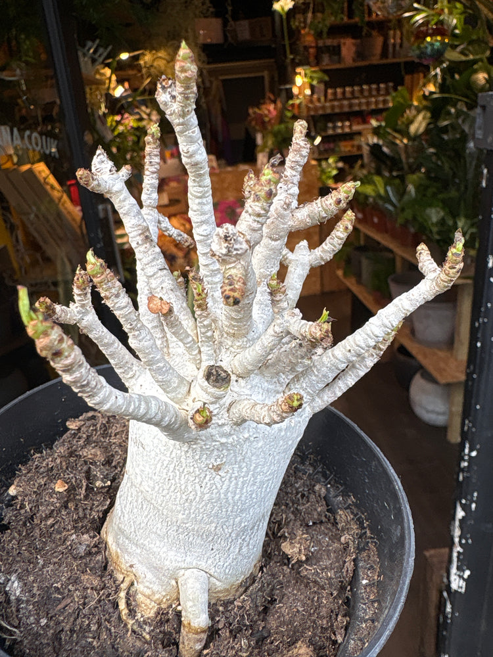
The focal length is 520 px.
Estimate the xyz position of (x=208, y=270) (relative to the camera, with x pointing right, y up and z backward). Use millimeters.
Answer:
(-41, 62, -556)

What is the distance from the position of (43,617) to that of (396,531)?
1.47 ft

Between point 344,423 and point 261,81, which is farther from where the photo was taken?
point 261,81

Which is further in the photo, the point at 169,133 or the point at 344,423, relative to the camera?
the point at 169,133

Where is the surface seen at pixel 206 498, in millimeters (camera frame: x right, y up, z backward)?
(-48, -200, -613)

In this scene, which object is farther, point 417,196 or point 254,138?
point 254,138

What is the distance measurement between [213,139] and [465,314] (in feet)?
4.87

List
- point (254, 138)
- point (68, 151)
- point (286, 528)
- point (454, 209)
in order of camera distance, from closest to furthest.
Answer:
point (286, 528), point (68, 151), point (454, 209), point (254, 138)

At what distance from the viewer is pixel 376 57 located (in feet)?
12.2

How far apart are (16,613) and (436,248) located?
1.61m

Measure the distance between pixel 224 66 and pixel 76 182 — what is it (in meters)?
1.41

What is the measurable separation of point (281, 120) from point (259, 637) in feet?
8.65

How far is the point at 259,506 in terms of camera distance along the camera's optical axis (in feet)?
2.16

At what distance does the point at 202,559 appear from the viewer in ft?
2.14

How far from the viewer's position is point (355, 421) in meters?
2.00

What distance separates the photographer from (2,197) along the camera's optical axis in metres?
1.37

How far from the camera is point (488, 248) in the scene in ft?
2.09

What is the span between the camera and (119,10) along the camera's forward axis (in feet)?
4.73

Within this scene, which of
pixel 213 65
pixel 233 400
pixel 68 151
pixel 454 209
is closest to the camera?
pixel 233 400

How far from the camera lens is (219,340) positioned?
59 cm

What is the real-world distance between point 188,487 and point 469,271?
1.42 metres

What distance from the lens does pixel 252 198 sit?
417 mm

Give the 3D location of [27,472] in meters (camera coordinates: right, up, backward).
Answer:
(-0.33, -0.22, -0.80)
